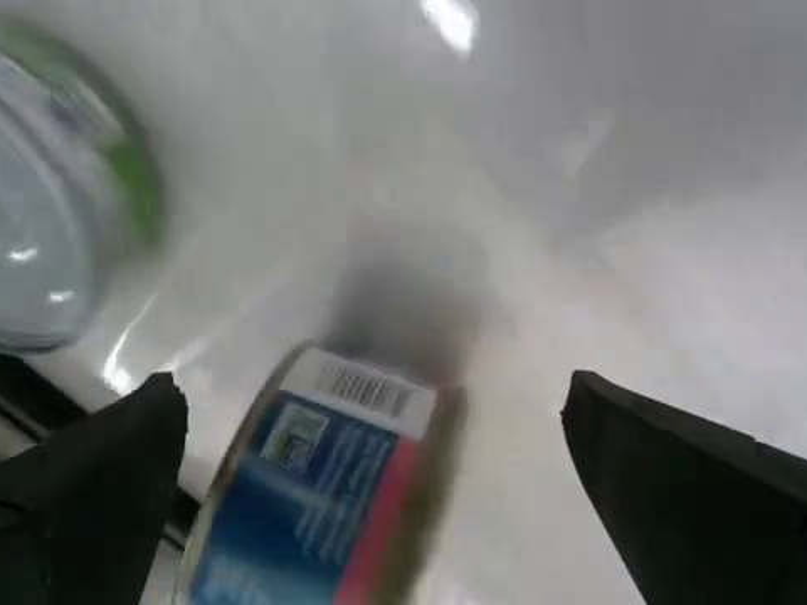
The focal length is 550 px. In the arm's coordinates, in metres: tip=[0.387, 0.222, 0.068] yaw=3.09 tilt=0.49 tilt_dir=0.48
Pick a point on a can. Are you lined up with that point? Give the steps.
Can: at (316, 513)
Going straight down, the gripper lands at: (436, 289)
Offset right in the image ~ -0.005 m
Offset up in the image ~ -0.016 m
Image right, in the arm's axes = (cos(yaw), sin(yaw)) = (cos(3.09), sin(3.09)) = (-0.999, 0.052)
Image up, in the arm's axes = (-sin(yaw), cos(yaw)) = (-0.052, -0.999)
Move = offset right * image right + offset up * image up = -0.005 * (-0.999, 0.052) + (-0.016) * (-0.052, -0.999) = (0.006, 0.016) m
Goal = tip + move = (0.387, 0.222) + (0.006, 0.016) = (0.393, 0.238) m
Distance to move = sqrt(0.006**2 + 0.016**2) = 0.017 m
Lined up (within 0.02 m)? 0.017 < 0.02, so yes
